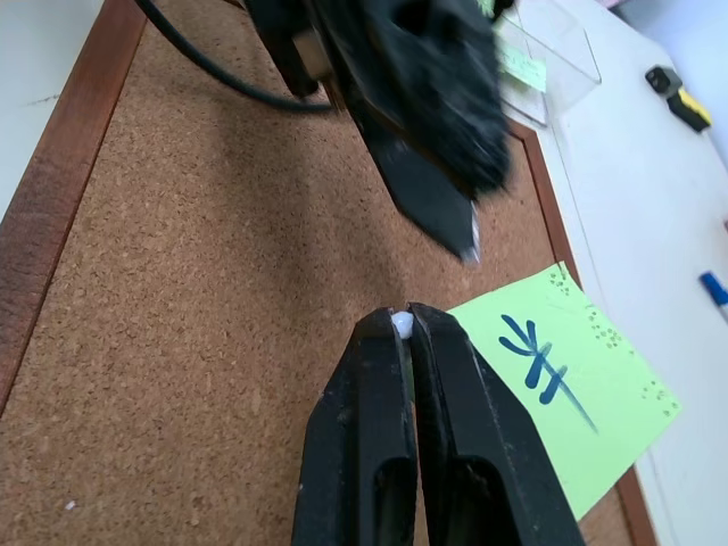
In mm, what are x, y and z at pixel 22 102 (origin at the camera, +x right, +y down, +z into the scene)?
(-126, -64, 165)

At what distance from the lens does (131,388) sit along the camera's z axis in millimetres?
134

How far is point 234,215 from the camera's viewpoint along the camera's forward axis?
0.181 meters

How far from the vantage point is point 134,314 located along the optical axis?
14.4 centimetres

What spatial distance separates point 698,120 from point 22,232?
0.787 meters

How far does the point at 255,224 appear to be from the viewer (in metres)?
0.183

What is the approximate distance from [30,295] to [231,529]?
9.2 centimetres

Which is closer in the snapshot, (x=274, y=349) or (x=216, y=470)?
(x=216, y=470)

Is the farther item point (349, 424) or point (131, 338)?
point (131, 338)

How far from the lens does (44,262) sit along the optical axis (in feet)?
0.451

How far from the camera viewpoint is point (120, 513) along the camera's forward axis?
0.390ft

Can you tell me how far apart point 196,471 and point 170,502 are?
10mm

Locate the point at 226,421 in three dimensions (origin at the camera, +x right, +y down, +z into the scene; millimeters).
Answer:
(-42, 47, 143)

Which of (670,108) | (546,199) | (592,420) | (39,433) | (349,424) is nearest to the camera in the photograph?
(349,424)

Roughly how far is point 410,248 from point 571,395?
0.319 ft

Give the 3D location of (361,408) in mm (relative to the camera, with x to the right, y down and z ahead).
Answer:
(0, 20, 65)

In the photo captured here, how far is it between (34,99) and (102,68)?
3.0cm

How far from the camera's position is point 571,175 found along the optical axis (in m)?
0.368

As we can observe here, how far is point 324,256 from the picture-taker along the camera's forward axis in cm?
19.4

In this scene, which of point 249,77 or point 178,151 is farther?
point 249,77

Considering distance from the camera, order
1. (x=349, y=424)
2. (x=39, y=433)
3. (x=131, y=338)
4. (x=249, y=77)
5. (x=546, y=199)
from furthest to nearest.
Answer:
(x=546, y=199), (x=249, y=77), (x=131, y=338), (x=39, y=433), (x=349, y=424)

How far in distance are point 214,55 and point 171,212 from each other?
100mm

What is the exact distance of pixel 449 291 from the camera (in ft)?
0.717
